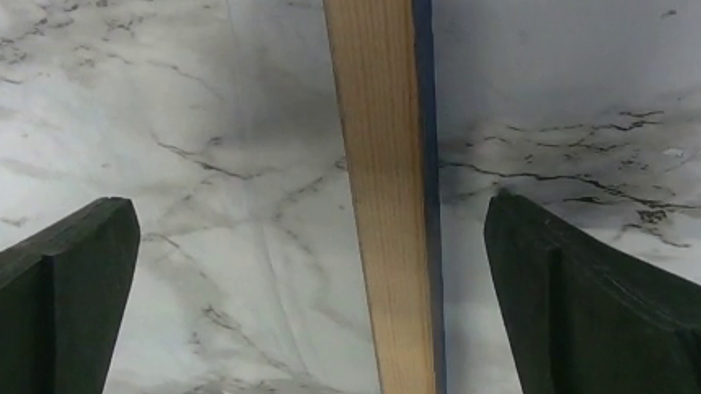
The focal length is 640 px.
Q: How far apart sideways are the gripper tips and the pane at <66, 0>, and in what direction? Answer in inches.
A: left by 2.2 inches
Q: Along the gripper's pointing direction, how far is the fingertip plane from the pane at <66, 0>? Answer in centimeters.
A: around 3.8 centimeters
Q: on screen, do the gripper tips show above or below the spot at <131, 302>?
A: above
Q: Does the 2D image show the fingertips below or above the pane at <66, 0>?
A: below
